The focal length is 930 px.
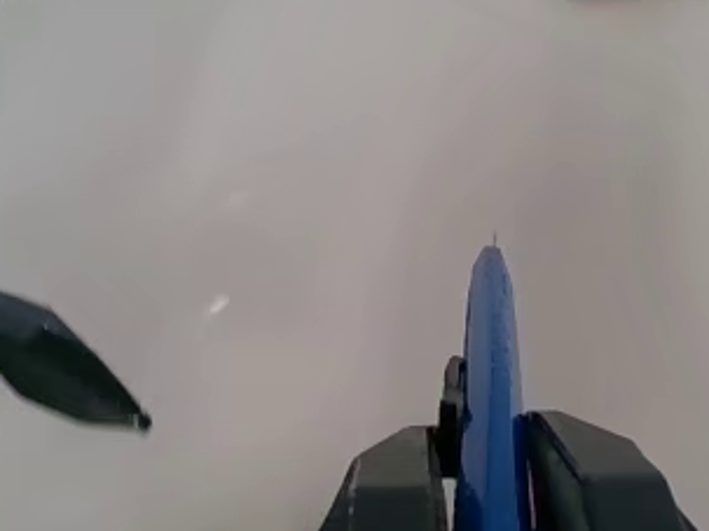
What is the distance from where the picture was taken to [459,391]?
0.096 meters

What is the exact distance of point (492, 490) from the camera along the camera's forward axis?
77mm

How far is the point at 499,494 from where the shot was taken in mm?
76

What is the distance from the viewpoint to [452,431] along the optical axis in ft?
0.296

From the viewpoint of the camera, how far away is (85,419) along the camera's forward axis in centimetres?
23.6

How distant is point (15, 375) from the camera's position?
0.234m

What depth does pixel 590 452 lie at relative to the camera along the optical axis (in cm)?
7.8

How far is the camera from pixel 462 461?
0.082 meters

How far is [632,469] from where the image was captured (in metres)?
0.074
